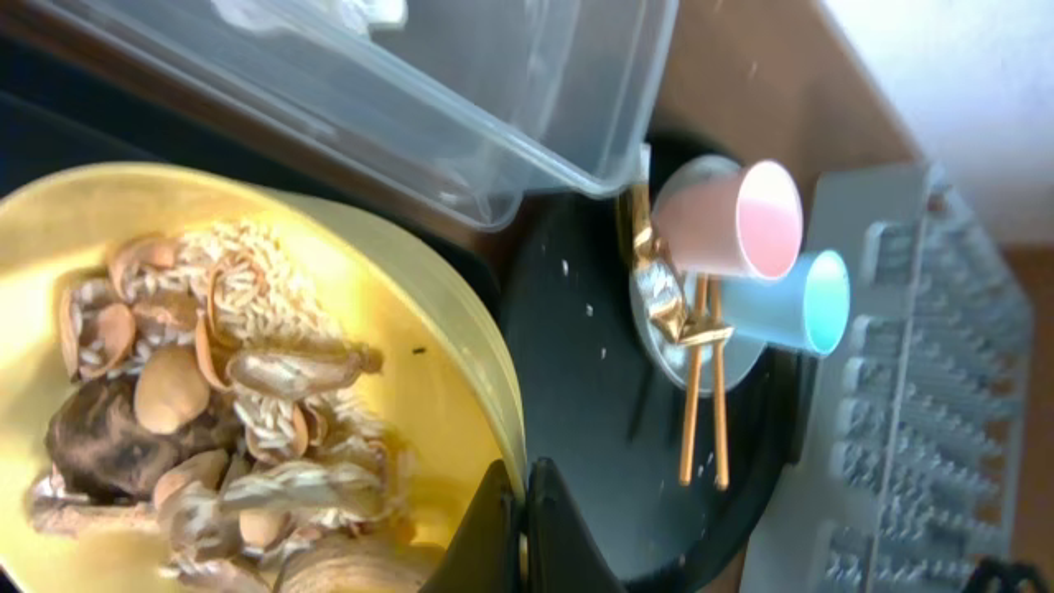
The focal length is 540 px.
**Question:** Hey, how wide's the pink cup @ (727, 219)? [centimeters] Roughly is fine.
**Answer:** Approx. 6 centimeters.

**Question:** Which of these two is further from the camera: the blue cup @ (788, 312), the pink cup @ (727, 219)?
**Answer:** The blue cup.

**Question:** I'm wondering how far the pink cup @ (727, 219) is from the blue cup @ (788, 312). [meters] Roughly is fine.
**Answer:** Approx. 0.10 meters.

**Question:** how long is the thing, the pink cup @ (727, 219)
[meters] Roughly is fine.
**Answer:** Approx. 0.10 meters.

